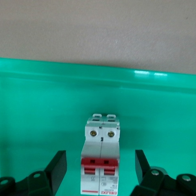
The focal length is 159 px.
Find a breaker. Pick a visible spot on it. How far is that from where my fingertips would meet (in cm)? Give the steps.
Where the fingertips would meet: at (100, 156), depth ≈ 16.4 cm
Breaker: at (101, 156), depth ≈ 13.6 cm
Ahead = object depth - fingertip depth = 13.6 - 16.4 = -2.8 cm
Right of the fingertips ≈ 0.2 cm
Down from the fingertips ≈ -0.9 cm
Distance = √(ahead² + right² + down²) = √((-2.8)² + 0.2² + (-0.9)²) = 2.9 cm
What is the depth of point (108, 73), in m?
0.155
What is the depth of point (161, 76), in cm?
15.5
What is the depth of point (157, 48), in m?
0.181
